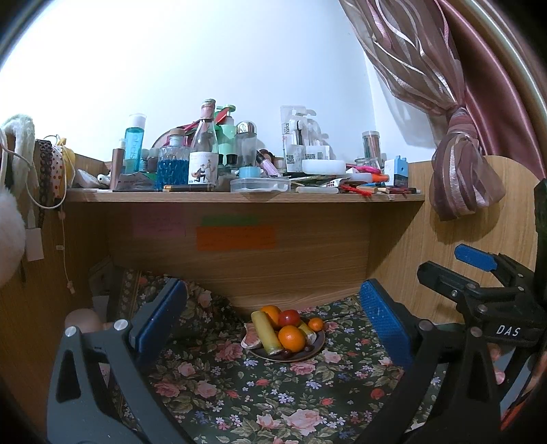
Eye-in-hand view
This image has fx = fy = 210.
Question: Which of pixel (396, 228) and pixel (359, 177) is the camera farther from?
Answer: The more distant is pixel (396, 228).

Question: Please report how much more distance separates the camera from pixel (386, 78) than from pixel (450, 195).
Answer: Looks like 9.6 centimetres.

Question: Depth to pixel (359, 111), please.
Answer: It's about 59.4 centimetres away.

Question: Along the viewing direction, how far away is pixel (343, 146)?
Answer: Pixel (343, 146) sits about 59.1 centimetres away.

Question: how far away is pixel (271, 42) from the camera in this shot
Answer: Its depth is about 49.3 centimetres.

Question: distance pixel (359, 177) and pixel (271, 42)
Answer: That's roughly 52.2 centimetres.

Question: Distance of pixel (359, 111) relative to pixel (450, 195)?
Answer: Roughly 46.8 centimetres.

